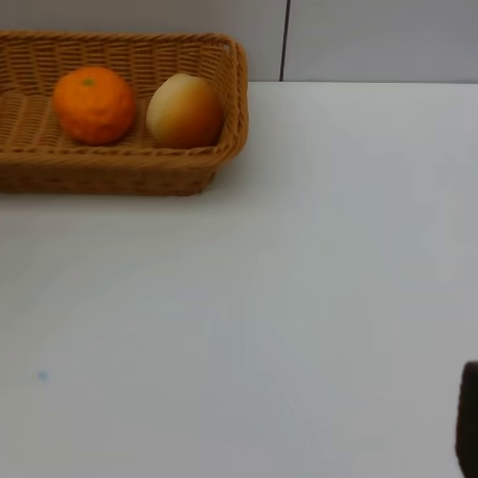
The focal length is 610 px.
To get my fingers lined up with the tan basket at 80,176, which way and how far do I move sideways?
left 10.6 cm
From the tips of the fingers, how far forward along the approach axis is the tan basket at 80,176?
41.1 cm
